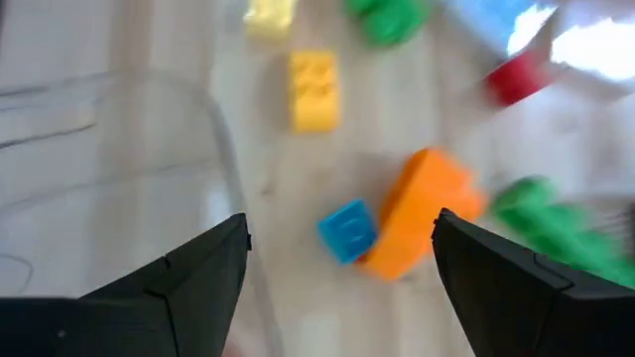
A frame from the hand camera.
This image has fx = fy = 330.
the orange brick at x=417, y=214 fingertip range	119 mm.
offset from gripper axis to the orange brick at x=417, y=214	Right by 56 mm / down by 44 mm.
